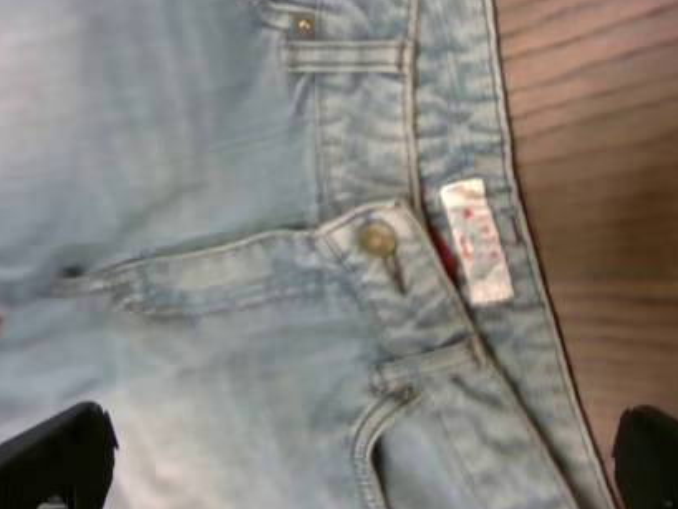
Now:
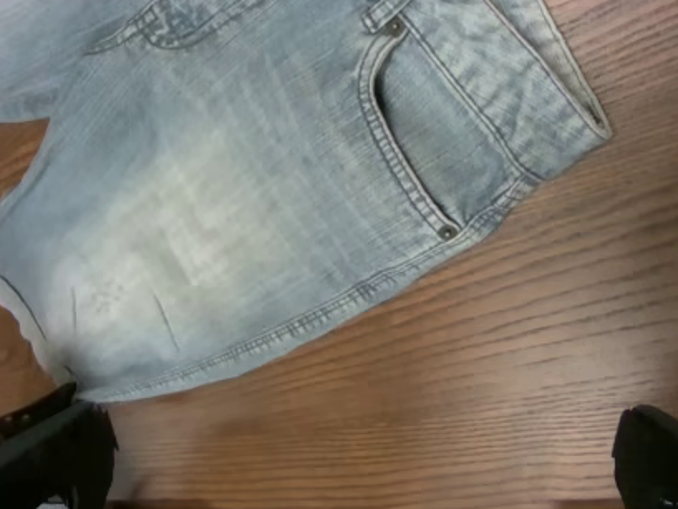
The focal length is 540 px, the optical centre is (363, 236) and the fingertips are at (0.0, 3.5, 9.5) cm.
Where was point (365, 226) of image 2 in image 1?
out of view
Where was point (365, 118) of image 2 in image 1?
[356, 476]
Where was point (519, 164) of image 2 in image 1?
out of view
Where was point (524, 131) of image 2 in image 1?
out of view
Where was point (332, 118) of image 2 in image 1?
[318, 461]
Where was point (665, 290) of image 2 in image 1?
out of view
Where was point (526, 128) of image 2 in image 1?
out of view
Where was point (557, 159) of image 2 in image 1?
out of view
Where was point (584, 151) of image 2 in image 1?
out of view
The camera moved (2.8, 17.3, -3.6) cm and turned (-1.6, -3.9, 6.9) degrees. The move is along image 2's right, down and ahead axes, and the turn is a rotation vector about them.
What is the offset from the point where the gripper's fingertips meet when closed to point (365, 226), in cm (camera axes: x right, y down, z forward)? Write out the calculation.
In image 1: out of view, so can't triangulate
Depth ≈ 32.4 cm
Right of the camera = (x - centre x) · depth / focal length = (365 - 363) · 32.4 / 540 = 0.1 cm
Down from the camera = (y - centre y) · depth / focal length = (226 - 236) · 32.4 / 540 = -0.6 cm
From the fingertips = (right, down, depth) - fingertips = (0.1, -0.6, 32.4) - (0.0, 3.5, 9.5) = (0.1, -4.1, 22.9) cm
Between the fingers? no
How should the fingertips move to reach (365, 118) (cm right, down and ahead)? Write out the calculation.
In image 1: (356, 476)
Lens distortion: small
Without the rotation = (356, 476) rotated by (1.6, 3.9, -6.9) degrees = (420, 456)
Shift in y = 456 - 118 = 338 px
Pixels from centre = 456 - 236 = 220 px
Depth = (focal length · move down - pixels from centre · move ahead) / shift = (540 · 17.3 - 220 · (-3.6)) / 338 = (9342 - (-792)) / 338 = 10134 / 338 = 30.0 cm
Right of the camera = (x - centre x) · depth / focal length = (365 - 363) · 30.0 / 540 = 0.1 cm
Down from the camera = (y - centre y) · depth / focal length = (118 - 236) · 30.0 / 540 = -6.6 cm
From the fingertips = (right, down, depth) - fingertips = (0.1, -6.6, 30.0) - (0.0, 3.5, 9.5) = (0.1, -10.1, 20.5) cm
Between the fingers? no
